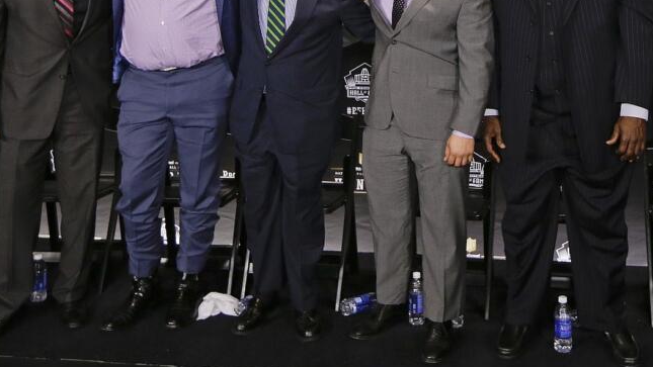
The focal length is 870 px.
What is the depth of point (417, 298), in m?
3.326
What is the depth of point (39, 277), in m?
3.557
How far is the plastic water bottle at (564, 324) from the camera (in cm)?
309.2
